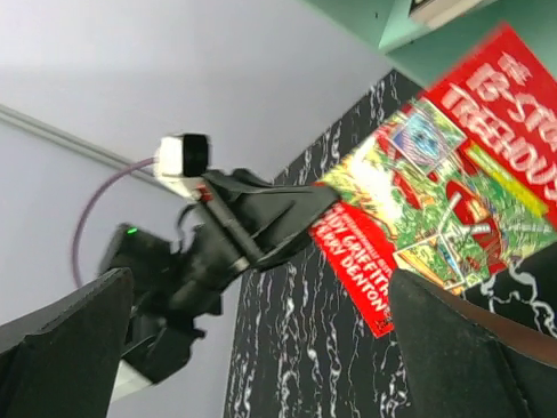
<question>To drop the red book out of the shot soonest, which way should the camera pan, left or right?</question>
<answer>Left.</answer>
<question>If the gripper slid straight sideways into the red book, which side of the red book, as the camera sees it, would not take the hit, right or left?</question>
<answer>Right.</answer>
